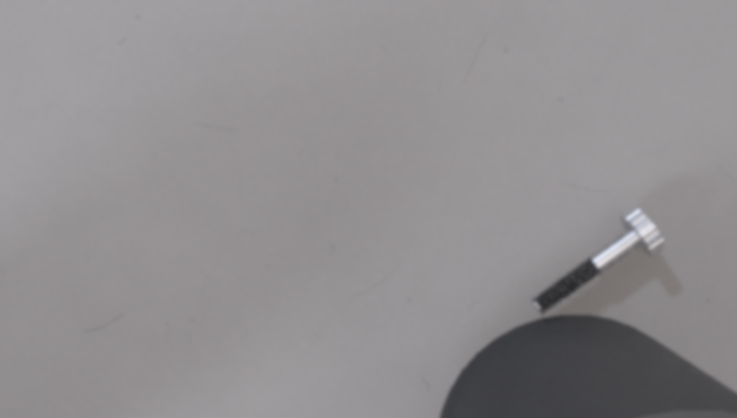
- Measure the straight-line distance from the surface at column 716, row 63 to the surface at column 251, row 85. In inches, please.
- 5.1 inches.
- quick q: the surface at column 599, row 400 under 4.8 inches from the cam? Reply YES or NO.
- NO.
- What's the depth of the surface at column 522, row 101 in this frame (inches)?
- 10.8 inches.
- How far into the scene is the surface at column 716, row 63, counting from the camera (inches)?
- 10.8 inches.
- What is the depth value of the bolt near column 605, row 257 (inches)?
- 10.6 inches.
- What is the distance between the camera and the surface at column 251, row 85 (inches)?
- 10.7 inches.
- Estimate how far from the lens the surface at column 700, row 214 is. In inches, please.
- 11.0 inches.
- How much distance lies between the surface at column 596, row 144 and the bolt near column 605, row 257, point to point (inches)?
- 1.3 inches.
